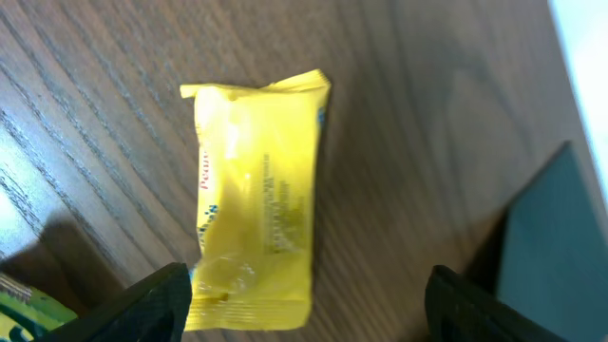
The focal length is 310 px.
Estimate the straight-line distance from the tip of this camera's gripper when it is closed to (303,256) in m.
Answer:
0.038

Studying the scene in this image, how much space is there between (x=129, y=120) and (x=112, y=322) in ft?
0.310

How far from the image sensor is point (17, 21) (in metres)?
0.113

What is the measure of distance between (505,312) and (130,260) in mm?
141

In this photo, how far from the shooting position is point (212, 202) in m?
0.125

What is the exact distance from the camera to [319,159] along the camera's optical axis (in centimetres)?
16.4

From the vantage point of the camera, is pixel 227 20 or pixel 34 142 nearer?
pixel 34 142

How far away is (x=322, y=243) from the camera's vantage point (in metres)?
0.171

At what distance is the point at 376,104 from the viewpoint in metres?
0.173

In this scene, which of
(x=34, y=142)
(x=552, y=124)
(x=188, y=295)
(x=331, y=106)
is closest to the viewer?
(x=188, y=295)

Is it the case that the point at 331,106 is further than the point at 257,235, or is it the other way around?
the point at 331,106

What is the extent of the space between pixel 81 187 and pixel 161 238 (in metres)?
0.039

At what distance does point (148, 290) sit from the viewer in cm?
7.4

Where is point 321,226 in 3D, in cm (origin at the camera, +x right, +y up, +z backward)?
(0.8, -3.0, -16.9)

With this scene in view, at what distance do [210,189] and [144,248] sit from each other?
1.76 inches

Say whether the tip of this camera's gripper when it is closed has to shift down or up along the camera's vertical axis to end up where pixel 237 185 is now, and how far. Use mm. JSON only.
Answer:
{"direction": "up", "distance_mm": 28}

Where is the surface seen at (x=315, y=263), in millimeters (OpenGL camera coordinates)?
(5, -51, -171)

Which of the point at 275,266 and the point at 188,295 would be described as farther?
the point at 275,266

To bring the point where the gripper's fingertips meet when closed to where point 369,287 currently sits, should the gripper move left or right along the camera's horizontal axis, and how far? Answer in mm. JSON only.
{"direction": "right", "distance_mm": 39}

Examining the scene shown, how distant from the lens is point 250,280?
0.126 meters

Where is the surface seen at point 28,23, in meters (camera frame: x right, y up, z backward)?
(-0.104, 0.055, -0.115)

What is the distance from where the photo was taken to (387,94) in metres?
0.175

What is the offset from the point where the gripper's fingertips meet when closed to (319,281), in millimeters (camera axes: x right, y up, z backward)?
(8, -28, -78)

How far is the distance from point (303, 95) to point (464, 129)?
12.3cm

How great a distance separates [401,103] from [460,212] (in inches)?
3.44

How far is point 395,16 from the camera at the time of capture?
0.563ft

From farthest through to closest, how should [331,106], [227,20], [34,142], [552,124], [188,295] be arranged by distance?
[552,124] > [331,106] > [227,20] > [34,142] > [188,295]
